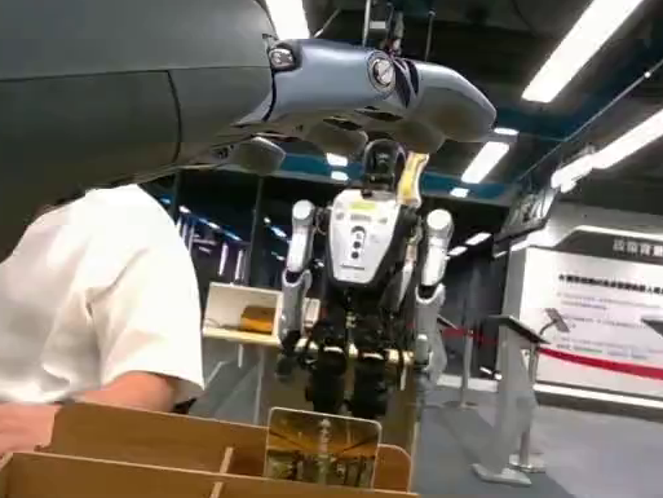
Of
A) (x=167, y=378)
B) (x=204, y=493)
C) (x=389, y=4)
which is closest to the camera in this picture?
(x=204, y=493)

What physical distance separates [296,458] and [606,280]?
4.63 m

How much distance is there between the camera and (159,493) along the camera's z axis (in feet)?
0.85

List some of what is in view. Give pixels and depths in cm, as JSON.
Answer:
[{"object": "card", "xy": [322, 448], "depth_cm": 25.9}]

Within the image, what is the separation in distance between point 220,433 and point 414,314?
1.60m

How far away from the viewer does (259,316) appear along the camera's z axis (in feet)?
9.03

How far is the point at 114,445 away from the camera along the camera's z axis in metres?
0.29

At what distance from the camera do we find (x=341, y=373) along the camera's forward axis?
200.9 cm

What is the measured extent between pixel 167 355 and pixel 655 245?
4.49 metres

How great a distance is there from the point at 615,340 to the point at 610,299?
12.88 inches

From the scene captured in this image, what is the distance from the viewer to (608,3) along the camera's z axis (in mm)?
2090

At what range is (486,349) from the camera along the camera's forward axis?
5052 mm

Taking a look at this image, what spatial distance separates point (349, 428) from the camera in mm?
256

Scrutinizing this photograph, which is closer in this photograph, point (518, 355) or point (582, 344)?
point (518, 355)

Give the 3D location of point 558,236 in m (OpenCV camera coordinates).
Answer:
(1.879, -0.103, 4.504)

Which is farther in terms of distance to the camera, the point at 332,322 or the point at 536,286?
the point at 536,286

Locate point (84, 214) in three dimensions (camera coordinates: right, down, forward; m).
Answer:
(-0.357, -0.050, 0.817)

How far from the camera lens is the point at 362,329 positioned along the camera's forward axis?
195.5cm
